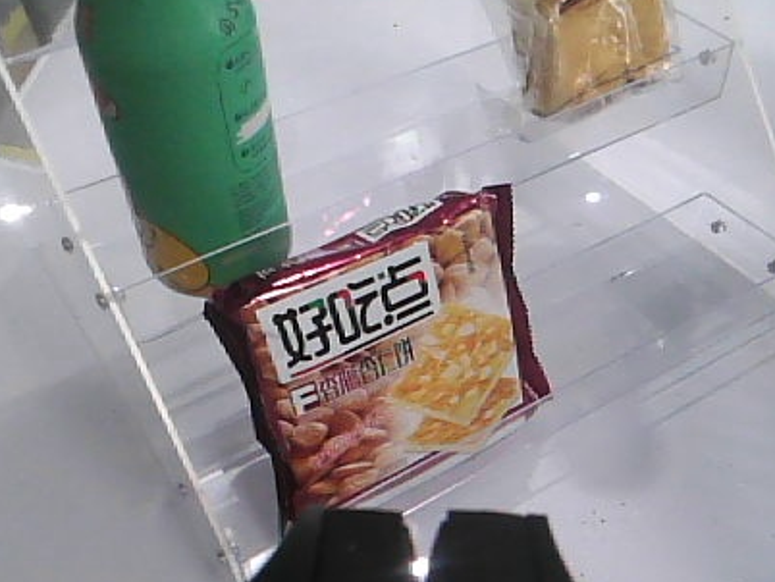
Depth estimate for the green bottle, please. (in centimetres)
33.3
Could you tell me the width of the maroon snack bag, in centimetres?
13.5
